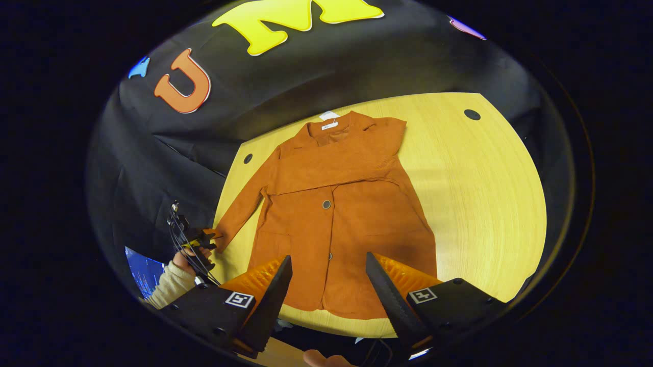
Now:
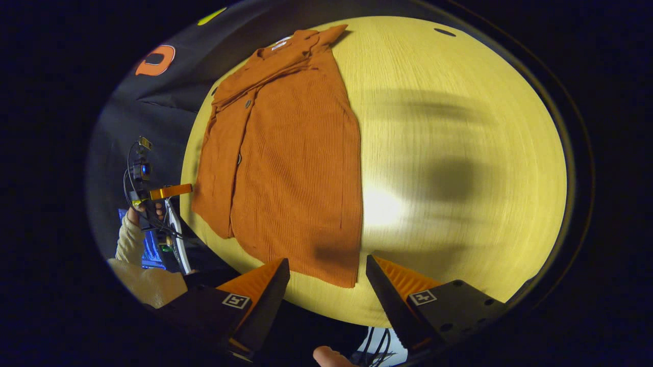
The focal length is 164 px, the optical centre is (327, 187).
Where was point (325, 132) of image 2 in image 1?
[415, 243]
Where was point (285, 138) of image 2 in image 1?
[383, 245]
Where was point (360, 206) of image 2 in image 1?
hidden
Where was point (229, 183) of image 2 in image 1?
[320, 275]
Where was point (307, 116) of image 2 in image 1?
[399, 230]
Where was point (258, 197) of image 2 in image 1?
[361, 286]
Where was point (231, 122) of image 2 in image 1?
[306, 216]
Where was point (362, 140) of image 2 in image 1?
[436, 246]
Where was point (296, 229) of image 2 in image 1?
hidden
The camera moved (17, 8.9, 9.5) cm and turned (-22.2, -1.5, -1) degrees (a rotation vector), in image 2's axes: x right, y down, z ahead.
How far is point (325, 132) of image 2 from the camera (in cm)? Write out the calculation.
Match in image 1: (415, 243)
Lens distortion: too large to triangulate
Estimated depth ~ 18.2 cm
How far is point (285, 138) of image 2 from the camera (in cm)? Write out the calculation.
Match in image 1: (383, 245)
Lens distortion: too large to triangulate
Estimated depth ~ 21.2 cm
